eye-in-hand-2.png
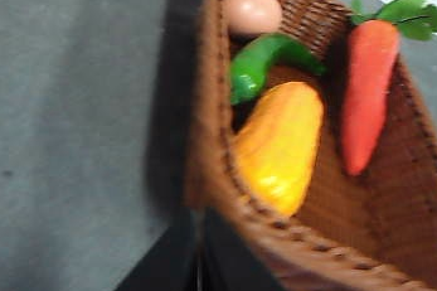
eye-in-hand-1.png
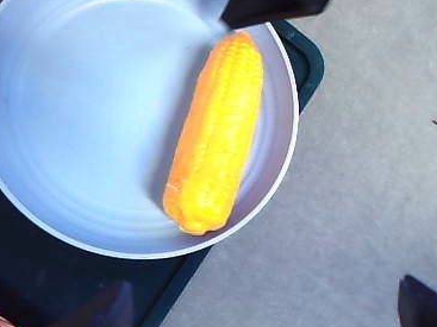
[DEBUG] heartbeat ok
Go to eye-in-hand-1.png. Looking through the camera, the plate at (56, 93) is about thirty-five centimetres away.
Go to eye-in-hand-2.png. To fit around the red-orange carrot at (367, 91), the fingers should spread three centimetres.
